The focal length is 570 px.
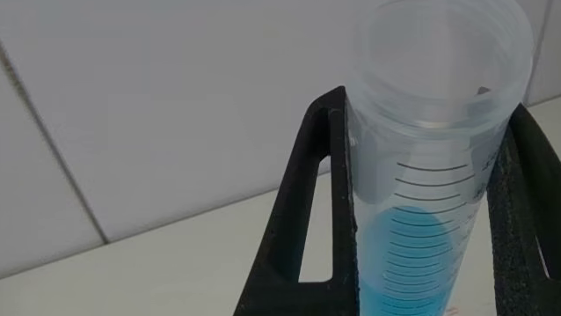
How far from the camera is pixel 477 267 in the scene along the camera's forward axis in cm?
42.8

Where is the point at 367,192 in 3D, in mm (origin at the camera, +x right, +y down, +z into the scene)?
(18, 7, 116)

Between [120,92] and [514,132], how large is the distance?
0.327 meters

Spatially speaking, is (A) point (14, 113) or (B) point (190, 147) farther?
(B) point (190, 147)

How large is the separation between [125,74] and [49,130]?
62 millimetres

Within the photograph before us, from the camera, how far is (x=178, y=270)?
46.4cm

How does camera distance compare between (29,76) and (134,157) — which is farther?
(134,157)

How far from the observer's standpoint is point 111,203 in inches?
18.04

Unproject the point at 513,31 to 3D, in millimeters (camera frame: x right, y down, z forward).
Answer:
(44, -24, 101)

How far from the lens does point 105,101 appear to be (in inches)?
15.51

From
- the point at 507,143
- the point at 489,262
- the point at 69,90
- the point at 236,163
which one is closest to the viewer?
the point at 507,143

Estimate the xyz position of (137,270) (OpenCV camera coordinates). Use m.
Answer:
(-0.108, 0.087, 0.469)

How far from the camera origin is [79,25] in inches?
13.90

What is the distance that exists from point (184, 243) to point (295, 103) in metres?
0.147

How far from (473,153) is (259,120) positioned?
34.9cm

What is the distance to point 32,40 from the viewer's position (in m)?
0.352

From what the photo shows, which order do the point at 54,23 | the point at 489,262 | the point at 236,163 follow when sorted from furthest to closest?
the point at 236,163 → the point at 489,262 → the point at 54,23

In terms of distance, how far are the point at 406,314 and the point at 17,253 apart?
394 millimetres

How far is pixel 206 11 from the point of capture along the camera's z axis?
36.9 centimetres

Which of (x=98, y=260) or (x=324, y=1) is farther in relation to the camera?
(x=98, y=260)

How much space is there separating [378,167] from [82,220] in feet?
1.285

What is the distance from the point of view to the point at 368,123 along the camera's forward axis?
0.103 m

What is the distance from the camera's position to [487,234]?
0.446 meters
